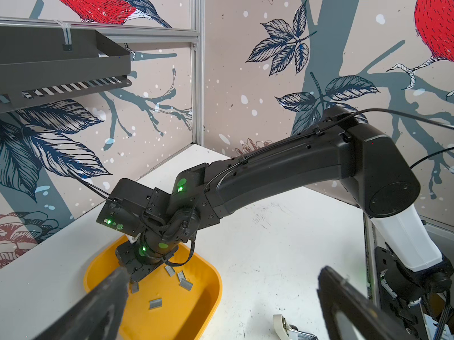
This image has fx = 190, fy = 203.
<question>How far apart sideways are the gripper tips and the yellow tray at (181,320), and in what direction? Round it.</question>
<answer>About 7cm to the left.</answer>
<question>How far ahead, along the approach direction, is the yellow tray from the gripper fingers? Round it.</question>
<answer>Roughly 14cm ahead of the tips.</answer>
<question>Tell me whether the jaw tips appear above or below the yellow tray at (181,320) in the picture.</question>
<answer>The jaw tips appear above the yellow tray at (181,320) in the picture.</answer>
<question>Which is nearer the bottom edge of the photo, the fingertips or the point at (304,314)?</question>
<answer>The point at (304,314) is closer to the bottom edge than the fingertips.</answer>
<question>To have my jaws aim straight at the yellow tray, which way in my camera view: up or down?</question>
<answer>Looks like down.</answer>
